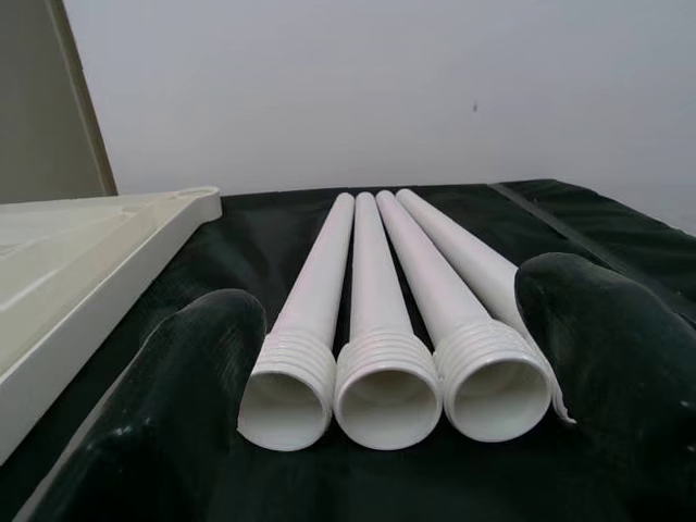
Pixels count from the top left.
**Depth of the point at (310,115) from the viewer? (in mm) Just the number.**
602

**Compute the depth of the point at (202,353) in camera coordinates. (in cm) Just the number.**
7.1

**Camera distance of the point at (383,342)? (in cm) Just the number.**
19.8

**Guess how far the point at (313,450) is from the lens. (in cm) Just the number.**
19.1

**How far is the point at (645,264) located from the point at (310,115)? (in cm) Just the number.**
43.0

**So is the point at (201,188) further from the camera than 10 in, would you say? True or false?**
True.

